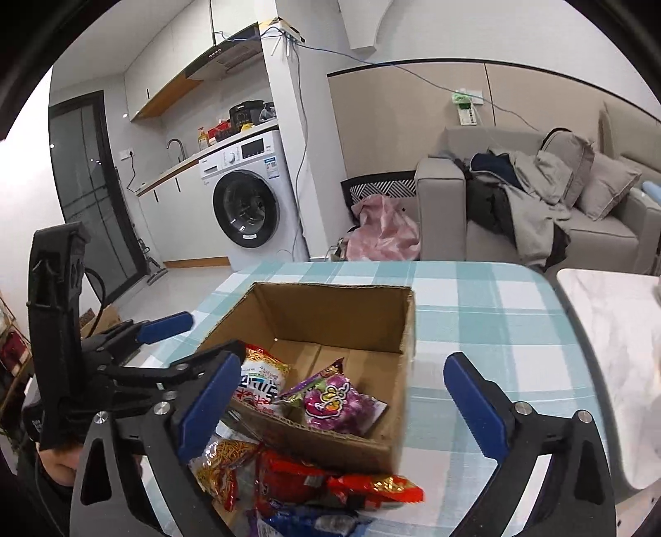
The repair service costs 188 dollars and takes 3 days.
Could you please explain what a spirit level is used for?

A spirit level is used to check whether a surface is perfectly horizontal or vertical.

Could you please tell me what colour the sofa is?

Grey

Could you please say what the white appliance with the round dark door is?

A washing machine

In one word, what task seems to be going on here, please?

Packing

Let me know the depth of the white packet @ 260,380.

It's 8.7 in away.

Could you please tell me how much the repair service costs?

The repair service costs 188 dollars.

